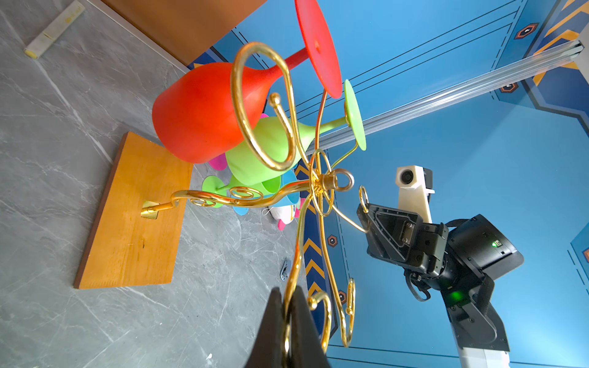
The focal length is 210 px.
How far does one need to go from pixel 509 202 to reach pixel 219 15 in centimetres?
92.0

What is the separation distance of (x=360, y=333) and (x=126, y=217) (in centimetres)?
80.1

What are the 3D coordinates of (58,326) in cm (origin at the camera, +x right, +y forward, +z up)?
(-27.4, 24.7, -16.4)

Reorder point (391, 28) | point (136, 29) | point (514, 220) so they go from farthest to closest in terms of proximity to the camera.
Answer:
1. point (514, 220)
2. point (391, 28)
3. point (136, 29)

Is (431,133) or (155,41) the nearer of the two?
(155,41)

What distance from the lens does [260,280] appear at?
57.4 cm

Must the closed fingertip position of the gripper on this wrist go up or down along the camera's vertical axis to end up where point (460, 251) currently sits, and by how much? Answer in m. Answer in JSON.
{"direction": "down", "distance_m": 0.043}

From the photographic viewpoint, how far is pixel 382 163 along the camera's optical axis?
829mm

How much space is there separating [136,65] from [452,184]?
0.931 metres

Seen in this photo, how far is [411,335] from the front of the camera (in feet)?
2.182

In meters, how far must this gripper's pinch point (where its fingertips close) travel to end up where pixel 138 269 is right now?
0.323

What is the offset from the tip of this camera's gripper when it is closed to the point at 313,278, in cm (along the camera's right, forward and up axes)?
(11.2, 76.8, -33.3)

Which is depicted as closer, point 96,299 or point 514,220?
point 96,299

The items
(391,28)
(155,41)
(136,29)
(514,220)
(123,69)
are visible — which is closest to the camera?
(123,69)

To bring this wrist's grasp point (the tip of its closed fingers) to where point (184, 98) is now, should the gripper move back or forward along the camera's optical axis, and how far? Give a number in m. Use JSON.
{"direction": "forward", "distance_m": 0.098}

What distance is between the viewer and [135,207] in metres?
0.329

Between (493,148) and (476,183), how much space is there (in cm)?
11.8

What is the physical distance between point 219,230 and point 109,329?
0.773 ft

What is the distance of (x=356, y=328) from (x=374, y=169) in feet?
1.836

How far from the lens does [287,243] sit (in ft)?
2.443

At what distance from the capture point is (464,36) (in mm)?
559

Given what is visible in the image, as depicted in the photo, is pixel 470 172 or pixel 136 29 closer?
pixel 136 29

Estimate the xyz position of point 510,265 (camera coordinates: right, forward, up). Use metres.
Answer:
(0.299, 0.277, -0.106)

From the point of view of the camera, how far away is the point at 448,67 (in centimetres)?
64.9

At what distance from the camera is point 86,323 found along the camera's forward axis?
26.7cm

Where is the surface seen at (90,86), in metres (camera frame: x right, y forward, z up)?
(-0.315, 0.330, 0.141)

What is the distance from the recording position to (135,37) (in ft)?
1.371
